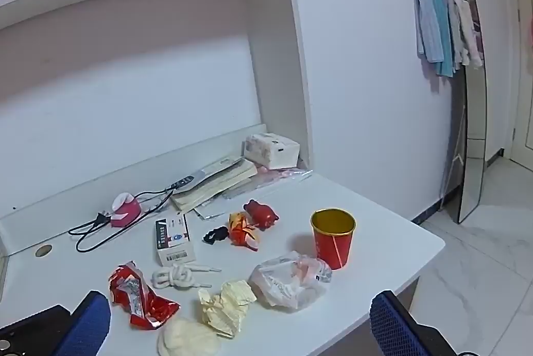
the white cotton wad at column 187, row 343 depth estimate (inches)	15.2
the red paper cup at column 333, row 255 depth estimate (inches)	18.6
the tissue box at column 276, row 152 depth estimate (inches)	29.9
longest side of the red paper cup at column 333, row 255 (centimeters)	9.7
